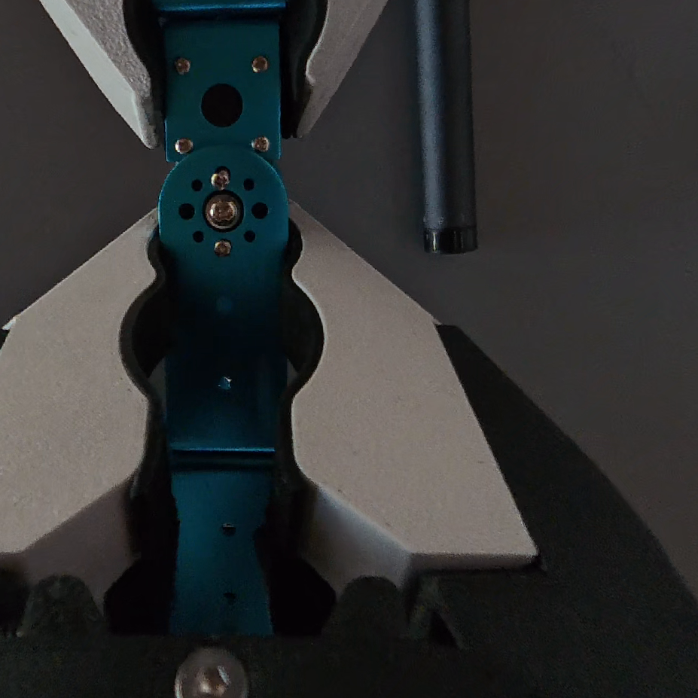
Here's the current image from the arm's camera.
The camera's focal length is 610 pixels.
the screwed joint near (x=220, y=209) vs the surface at (x=486, y=96) nearer camera = screwed joint near (x=220, y=209)
the surface at (x=129, y=370) vs the surface at (x=4, y=132) nearer camera = surface at (x=129, y=370)
the surface at (x=489, y=190) vs the surface at (x=521, y=467) nearer camera = surface at (x=521, y=467)
